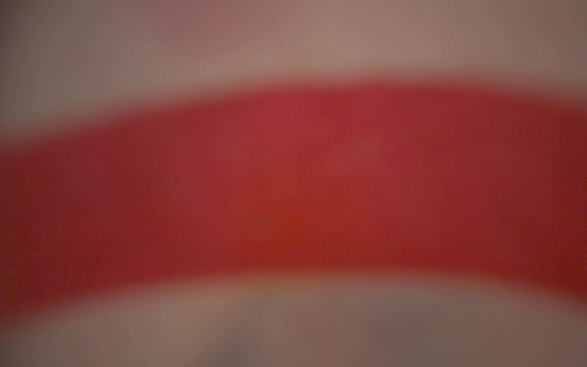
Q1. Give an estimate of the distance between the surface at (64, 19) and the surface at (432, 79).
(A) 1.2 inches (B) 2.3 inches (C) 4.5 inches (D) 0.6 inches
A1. B

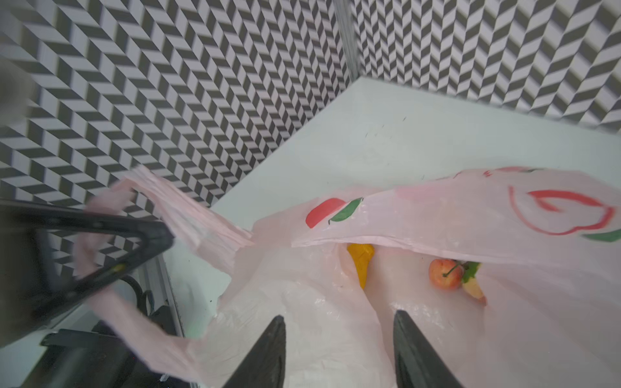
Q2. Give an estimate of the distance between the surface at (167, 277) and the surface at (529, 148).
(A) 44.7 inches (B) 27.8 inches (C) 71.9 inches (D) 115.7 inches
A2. B

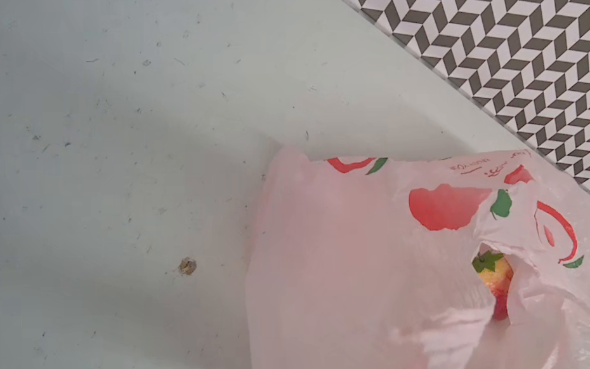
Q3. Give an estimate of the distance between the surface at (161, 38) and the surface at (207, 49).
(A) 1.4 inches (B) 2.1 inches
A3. A

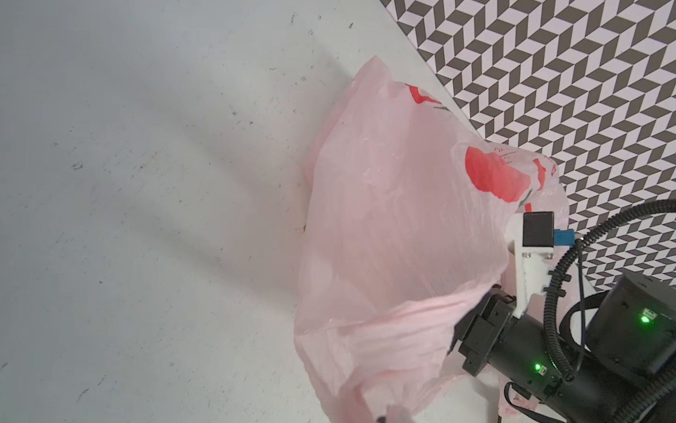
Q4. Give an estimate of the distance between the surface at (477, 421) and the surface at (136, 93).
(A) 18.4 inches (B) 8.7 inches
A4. A

